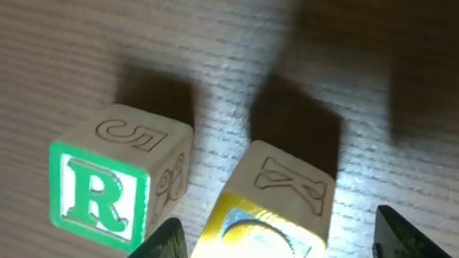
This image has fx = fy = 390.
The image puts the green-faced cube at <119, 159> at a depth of 4 inches.
